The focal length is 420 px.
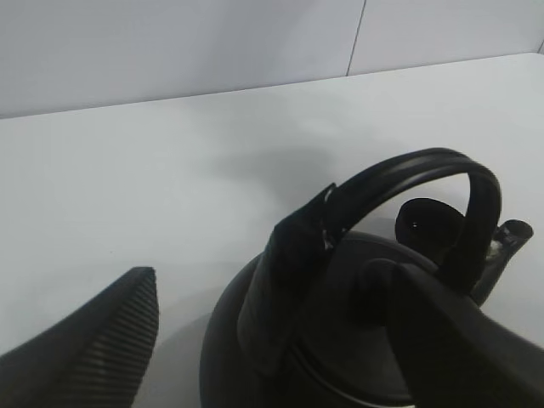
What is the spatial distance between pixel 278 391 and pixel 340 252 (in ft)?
0.21

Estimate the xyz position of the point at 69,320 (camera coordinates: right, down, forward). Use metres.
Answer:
(-0.041, 0.028, 0.087)

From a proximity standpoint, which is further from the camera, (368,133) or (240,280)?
(368,133)

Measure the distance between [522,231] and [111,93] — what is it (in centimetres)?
38.5

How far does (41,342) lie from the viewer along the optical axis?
0.258 ft

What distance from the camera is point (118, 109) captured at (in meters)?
0.44

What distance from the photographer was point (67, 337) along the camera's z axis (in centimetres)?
8.0

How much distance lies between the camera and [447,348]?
0.09 m

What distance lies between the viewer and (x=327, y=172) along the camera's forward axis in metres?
0.39

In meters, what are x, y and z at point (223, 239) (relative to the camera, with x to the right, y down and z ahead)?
(-0.034, 0.040, 0.311)

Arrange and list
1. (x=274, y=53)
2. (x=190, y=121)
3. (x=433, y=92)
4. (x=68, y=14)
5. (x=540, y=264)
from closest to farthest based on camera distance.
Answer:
(x=540, y=264)
(x=68, y=14)
(x=190, y=121)
(x=274, y=53)
(x=433, y=92)

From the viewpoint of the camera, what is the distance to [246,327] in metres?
0.14

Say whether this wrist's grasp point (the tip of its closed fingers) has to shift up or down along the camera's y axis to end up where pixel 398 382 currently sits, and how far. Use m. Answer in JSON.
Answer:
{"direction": "down", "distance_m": 0.037}

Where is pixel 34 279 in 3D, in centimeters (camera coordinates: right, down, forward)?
(-15.1, 6.0, 27.1)

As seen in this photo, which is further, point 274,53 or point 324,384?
point 274,53

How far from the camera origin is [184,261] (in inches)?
11.49

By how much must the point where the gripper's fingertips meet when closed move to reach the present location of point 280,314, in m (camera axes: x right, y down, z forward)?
(0.003, 0.008, 0.009)

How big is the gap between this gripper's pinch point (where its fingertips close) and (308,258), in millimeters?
15

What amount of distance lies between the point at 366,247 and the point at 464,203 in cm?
21.6

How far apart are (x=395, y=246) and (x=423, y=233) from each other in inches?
4.68

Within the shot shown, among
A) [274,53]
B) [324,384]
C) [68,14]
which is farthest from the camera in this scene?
[274,53]

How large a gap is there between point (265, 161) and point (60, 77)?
212 mm

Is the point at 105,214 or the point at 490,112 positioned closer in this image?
the point at 105,214

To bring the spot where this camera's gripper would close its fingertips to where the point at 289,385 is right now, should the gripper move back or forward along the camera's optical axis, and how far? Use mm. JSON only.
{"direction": "forward", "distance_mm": 30}

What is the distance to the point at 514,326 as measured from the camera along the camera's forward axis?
0.27 meters

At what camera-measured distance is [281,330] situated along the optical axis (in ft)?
0.43
